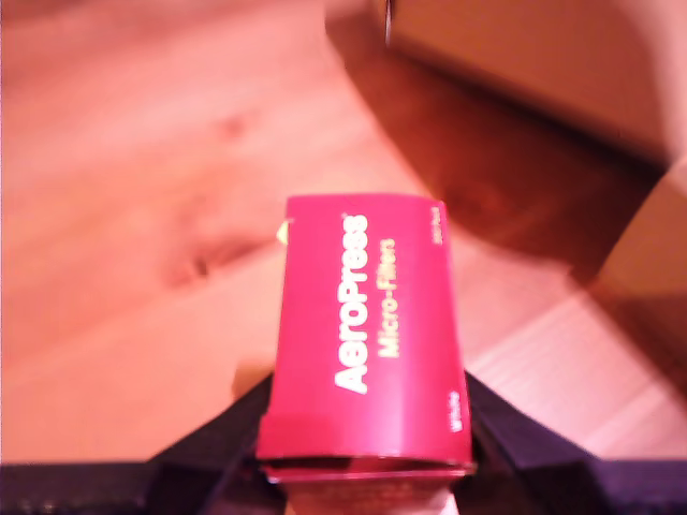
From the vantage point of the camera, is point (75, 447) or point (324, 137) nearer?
point (75, 447)

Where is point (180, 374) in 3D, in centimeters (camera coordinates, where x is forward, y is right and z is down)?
(19.9, -6.8, 4.7)

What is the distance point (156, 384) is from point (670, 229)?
8.26 inches

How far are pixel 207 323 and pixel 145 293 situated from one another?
34mm

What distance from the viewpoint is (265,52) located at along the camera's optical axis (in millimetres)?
331

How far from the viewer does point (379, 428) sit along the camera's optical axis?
75 millimetres

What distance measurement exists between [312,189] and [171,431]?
5.24 inches

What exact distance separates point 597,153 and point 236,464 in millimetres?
262

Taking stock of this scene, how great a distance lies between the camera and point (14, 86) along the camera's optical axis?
12.03 inches

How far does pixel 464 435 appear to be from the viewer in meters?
0.077

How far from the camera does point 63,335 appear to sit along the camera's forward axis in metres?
0.207

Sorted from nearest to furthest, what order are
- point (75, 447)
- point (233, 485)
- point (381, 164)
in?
point (233, 485), point (75, 447), point (381, 164)

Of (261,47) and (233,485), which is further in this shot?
(261,47)

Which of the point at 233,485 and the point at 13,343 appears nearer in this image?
the point at 233,485

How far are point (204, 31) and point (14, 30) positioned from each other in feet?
0.441

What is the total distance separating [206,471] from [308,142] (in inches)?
9.09

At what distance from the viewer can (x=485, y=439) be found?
0.084m

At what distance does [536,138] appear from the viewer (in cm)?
27.6

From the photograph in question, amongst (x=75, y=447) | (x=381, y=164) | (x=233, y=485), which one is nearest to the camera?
(x=233, y=485)

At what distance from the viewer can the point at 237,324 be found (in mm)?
210

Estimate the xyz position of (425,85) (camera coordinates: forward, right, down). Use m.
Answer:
(0.308, 0.050, -0.112)

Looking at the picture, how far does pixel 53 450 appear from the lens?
185 mm

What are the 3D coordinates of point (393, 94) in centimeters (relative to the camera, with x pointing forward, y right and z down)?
(30.5, 2.9, -10.5)
